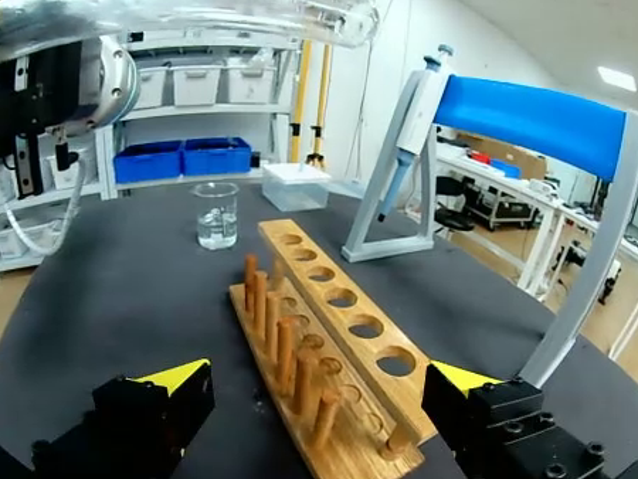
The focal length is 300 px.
Operator: Is the rack at (329, 356) at a shallower depth than the point at (73, 180)?
Robot: yes
Operator: Where along the depth axis is the point at (410, 88), counting from the camera? I need it in centimetres.
Robot: 33.9 centimetres
Operator: In this image, which is closer: the point at (228, 284) or the point at (241, 108)?
Robot: the point at (228, 284)
Operator: Would you say the point at (231, 132) lies more than 90 centimetres from where the camera is?
Robot: yes
Operator: Measure how far the point at (410, 88) and the rack at (329, 356) are from each other. I need it in centimetres.
Robot: 32.9 centimetres
